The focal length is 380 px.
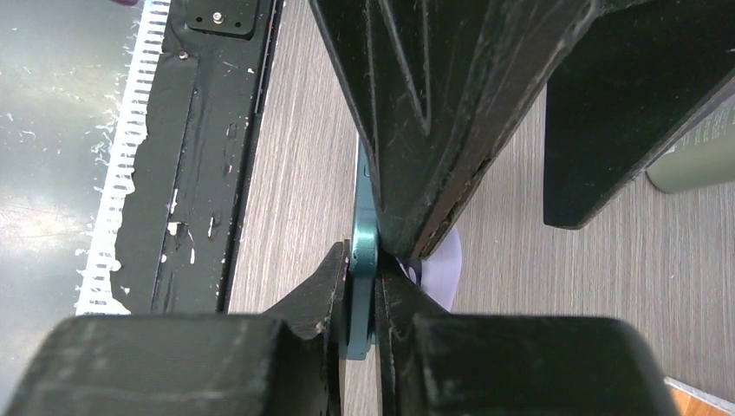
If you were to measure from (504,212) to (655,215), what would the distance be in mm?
162

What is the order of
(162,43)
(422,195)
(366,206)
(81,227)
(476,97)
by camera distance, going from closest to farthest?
(476,97) → (422,195) → (366,206) → (81,227) → (162,43)

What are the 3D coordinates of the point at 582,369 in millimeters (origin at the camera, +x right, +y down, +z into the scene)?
(18, 14, 31)

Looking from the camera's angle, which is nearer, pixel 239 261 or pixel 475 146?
pixel 475 146

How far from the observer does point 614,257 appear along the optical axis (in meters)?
0.379

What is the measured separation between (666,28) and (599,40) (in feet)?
0.056

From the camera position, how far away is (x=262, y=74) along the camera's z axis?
1.267 ft

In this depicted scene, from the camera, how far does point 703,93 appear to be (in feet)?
0.300

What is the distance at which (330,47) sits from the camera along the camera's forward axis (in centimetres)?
8.9

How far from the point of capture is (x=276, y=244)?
36.5cm

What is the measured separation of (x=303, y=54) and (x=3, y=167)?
0.310m

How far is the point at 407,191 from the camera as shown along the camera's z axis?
0.290 feet

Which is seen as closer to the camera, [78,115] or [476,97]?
[476,97]

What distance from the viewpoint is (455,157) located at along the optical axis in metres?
0.071

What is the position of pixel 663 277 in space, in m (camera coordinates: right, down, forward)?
(0.300, 0.070, 0.379)

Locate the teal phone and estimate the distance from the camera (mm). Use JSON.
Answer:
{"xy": [361, 217], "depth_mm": 110}

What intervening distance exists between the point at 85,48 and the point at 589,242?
551 mm

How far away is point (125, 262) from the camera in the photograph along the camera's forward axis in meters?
0.351
